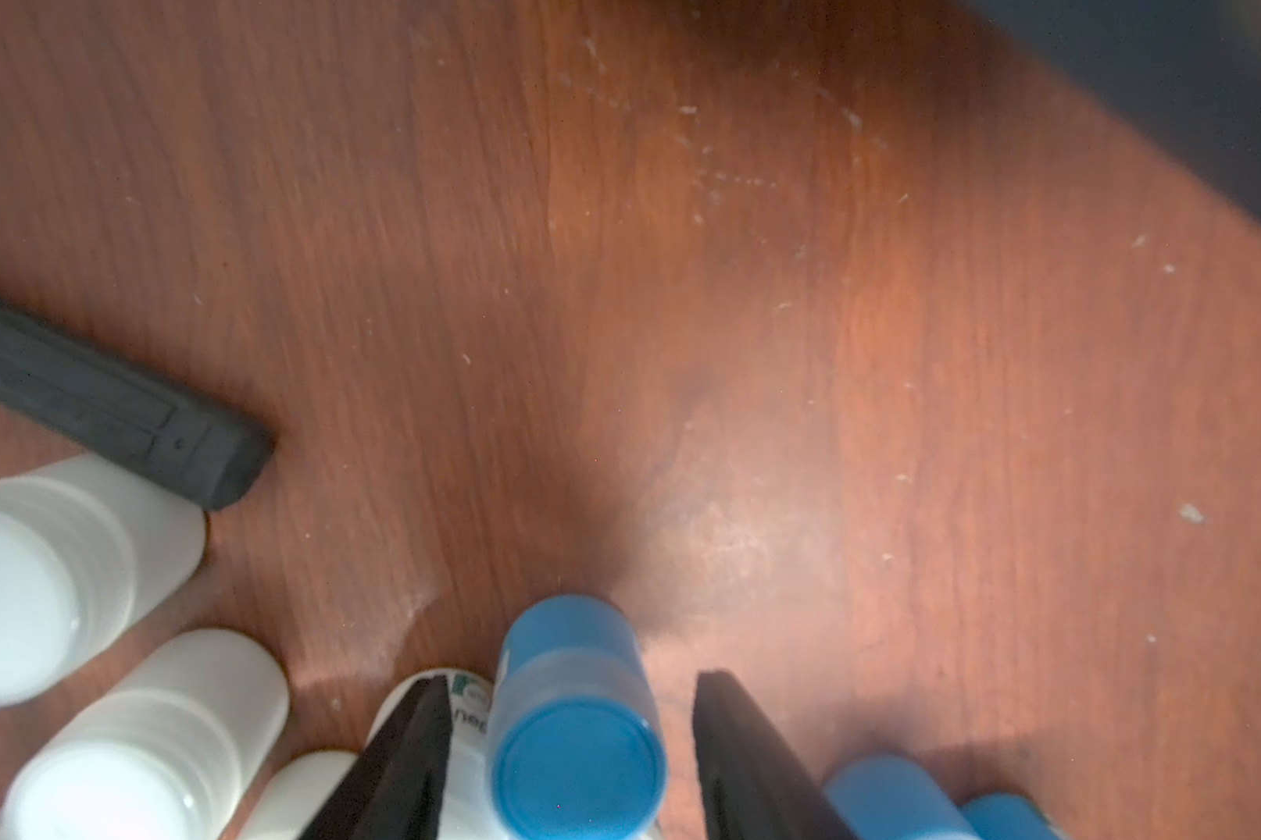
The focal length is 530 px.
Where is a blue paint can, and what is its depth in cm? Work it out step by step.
Location: (575, 749)
Edge pixels: (489, 721), (658, 721)
Apparent size = 658 − 489 = 169 px
Actual size ≈ 3.0 cm
Distance = focal length × actual size ÷ apparent size = 530 × 3.0 ÷ 169 = 9.4 cm
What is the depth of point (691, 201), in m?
0.111
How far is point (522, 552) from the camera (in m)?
0.120
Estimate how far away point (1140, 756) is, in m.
0.138
